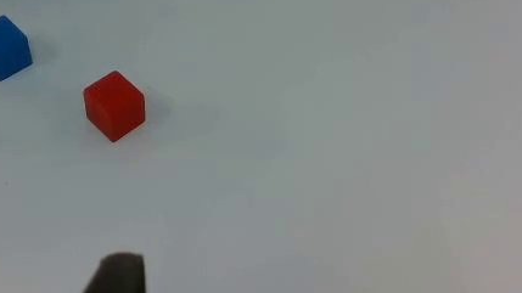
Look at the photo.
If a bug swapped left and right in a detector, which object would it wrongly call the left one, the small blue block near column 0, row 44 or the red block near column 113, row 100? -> the red block
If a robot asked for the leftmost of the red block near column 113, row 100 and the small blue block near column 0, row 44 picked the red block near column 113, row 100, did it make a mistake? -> yes
